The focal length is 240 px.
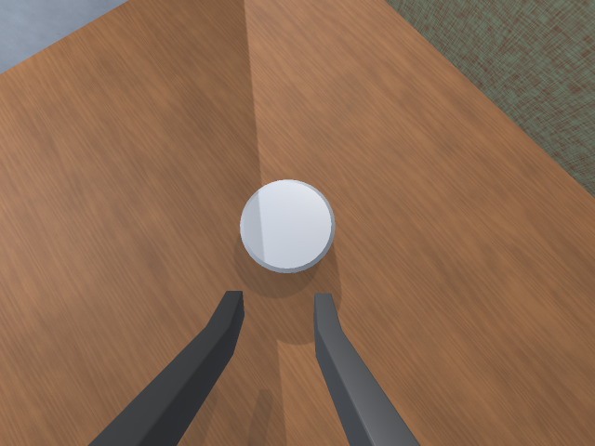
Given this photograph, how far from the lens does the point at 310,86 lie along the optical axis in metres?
0.28

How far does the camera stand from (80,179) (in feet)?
0.85

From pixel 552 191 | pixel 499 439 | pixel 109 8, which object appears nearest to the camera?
pixel 499 439

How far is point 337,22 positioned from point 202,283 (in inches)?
13.38

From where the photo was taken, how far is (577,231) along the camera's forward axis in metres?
0.25

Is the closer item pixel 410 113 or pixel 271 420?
pixel 271 420

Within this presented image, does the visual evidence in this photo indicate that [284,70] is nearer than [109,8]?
Yes

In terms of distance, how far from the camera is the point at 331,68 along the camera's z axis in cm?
28.4

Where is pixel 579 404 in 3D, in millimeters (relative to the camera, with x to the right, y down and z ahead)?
(252, 162, 217)

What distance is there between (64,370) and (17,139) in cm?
25.0

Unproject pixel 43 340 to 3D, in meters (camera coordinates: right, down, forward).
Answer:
(-0.239, 0.110, 0.228)

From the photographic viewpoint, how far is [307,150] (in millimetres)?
264

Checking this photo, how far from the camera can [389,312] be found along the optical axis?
0.761 feet

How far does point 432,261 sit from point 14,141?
464mm

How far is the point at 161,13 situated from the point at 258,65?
144mm

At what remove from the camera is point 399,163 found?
0.856 feet

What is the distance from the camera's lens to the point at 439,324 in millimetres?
230

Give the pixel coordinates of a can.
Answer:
[287,226]
